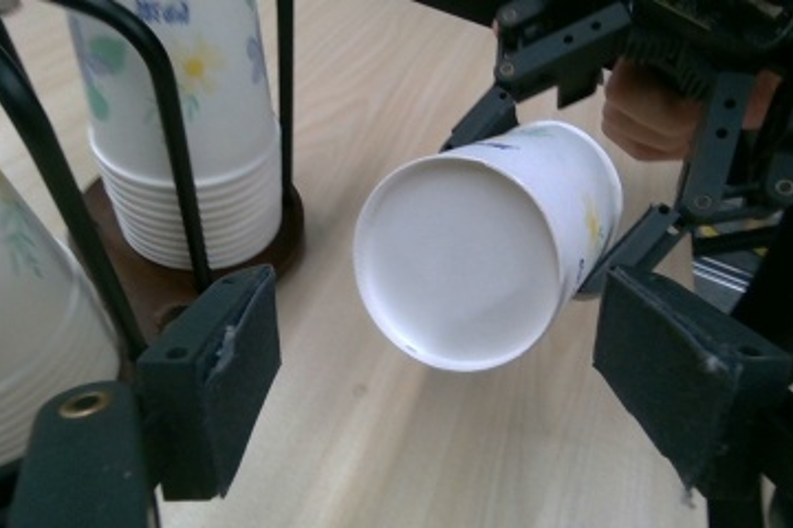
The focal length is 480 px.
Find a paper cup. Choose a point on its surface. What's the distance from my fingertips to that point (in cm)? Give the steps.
Where the fingertips would meet: at (433, 295), depth: about 11.4 cm
Paper cup: at (487, 225), depth: about 10.9 cm
Forward = object depth - fingertip depth = 10.9 - 11.4 = -0.5 cm
Right of the fingertips: about 1.2 cm
Down from the fingertips: about -1.6 cm
Total distance = sqrt(forward^2 + right^2 + down^2) = sqrt((-0.5)^2 + 1.2^2 + (-1.6)^2) = 2.1 cm
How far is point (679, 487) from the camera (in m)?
0.201
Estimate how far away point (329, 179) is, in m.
0.285
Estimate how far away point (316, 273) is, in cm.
23.9
